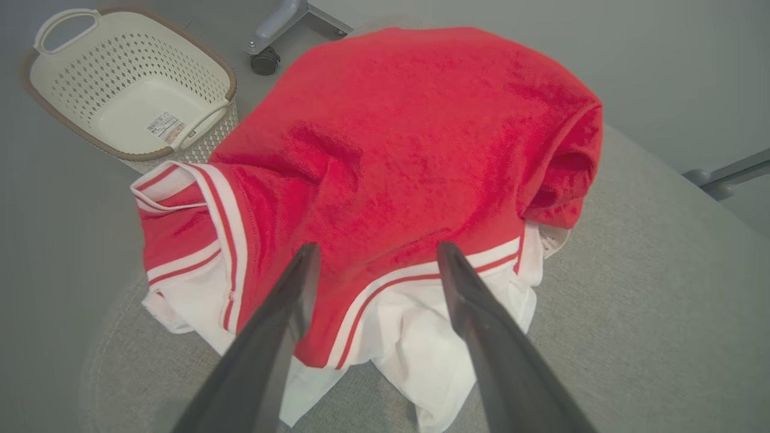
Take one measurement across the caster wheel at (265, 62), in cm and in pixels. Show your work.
Physical size ~ 6.6 cm
Edges: (253, 69), (278, 56)
Size in the image = sqrt((278 - 253)**2 + (69 - 56)**2) = 28 px
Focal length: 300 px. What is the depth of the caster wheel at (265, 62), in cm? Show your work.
Depth = focal length * physical size / size in the image = 300 * 6.6 / 28 = 70.7 cm
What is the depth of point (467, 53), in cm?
16.7
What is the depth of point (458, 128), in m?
0.16
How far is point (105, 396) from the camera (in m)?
0.17
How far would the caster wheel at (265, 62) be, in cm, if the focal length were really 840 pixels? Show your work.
Depth = focal length * physical size / size in the image = 840 * 6.6 / 28 = 198.0 cm
